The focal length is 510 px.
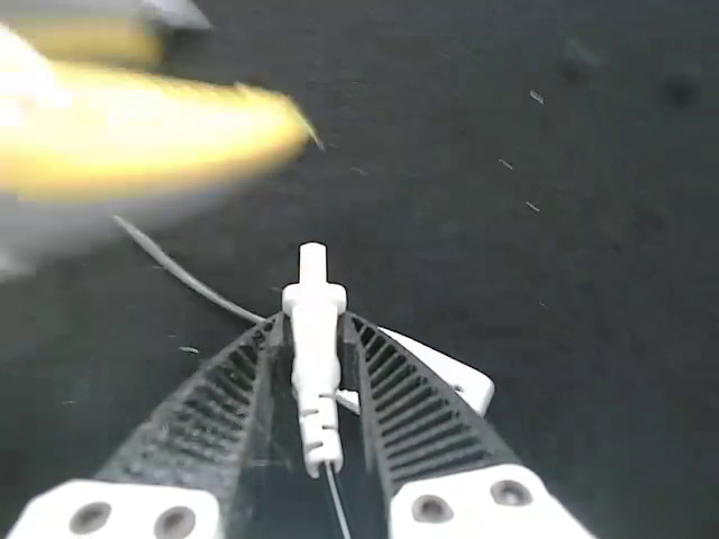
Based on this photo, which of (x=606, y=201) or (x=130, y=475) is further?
(x=606, y=201)

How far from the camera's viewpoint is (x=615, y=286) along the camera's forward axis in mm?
205

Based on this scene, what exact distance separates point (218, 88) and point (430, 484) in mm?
216

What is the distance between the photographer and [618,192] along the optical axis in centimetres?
22.2

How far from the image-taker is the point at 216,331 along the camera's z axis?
196 mm

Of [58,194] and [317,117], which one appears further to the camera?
[317,117]

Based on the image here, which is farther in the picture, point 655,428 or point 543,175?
point 543,175

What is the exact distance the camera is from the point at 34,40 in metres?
0.110

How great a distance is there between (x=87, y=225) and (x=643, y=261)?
230 millimetres

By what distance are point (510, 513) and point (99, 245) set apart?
19.2 centimetres

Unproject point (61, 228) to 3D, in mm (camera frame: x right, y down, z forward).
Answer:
(-121, -14, 213)

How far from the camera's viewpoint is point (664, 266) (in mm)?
209

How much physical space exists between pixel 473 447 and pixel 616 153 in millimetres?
194

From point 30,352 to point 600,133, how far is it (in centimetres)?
25.6

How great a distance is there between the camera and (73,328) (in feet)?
0.643

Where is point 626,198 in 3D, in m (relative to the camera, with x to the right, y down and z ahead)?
(0.118, -0.028, 0.221)

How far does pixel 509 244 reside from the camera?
0.695 ft

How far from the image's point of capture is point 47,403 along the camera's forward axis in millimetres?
185

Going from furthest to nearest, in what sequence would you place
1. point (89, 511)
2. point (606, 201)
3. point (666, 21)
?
point (666, 21), point (606, 201), point (89, 511)

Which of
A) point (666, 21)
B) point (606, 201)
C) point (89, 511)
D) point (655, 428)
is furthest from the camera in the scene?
point (666, 21)

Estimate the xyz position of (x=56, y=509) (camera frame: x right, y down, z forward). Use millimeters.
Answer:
(-41, 34, 70)

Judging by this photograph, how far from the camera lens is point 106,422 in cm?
18.2

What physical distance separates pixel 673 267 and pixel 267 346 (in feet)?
0.583
